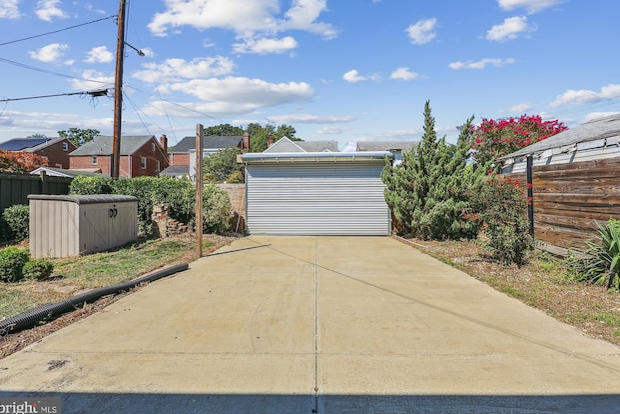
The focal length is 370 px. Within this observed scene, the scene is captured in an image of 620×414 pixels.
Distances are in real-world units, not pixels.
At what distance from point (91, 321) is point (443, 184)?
930 cm

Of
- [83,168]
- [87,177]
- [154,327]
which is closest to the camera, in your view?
[154,327]

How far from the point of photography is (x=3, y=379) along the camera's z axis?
9.96 feet

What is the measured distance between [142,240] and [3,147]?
106ft

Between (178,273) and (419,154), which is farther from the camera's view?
(419,154)

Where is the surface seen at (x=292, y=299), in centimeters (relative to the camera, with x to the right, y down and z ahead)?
(-26, 135, 541)

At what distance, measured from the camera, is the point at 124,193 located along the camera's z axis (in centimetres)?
1254

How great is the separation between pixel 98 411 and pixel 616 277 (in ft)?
21.2

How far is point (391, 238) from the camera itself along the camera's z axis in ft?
42.3

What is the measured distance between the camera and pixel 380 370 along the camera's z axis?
3.23 m

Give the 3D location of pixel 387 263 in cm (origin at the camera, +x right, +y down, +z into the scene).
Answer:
(170, 123, 809)

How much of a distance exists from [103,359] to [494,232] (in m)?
6.71

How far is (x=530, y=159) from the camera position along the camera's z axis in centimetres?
841

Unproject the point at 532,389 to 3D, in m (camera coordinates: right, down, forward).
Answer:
(1.74, 1.42, 2.89)

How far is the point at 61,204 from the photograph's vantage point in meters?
8.44

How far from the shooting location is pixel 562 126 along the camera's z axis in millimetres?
15119

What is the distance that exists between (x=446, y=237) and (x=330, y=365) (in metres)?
8.96

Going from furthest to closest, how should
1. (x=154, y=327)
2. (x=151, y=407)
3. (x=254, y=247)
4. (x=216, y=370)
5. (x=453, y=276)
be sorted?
(x=254, y=247)
(x=453, y=276)
(x=154, y=327)
(x=216, y=370)
(x=151, y=407)

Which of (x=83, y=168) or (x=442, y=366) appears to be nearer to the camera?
(x=442, y=366)

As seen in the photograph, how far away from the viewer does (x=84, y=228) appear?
8607mm

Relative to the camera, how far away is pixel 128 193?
40.9 ft

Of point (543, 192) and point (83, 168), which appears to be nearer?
point (543, 192)

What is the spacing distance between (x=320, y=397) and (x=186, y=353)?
4.88 ft
